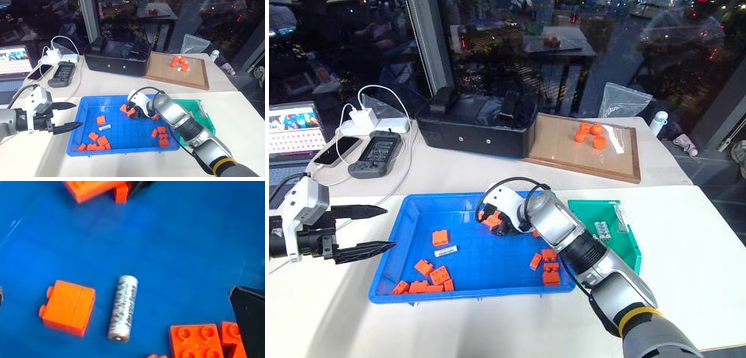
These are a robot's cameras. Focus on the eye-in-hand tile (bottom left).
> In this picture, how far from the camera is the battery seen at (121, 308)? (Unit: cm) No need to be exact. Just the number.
22
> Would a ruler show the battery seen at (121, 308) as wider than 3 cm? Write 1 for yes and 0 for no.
0
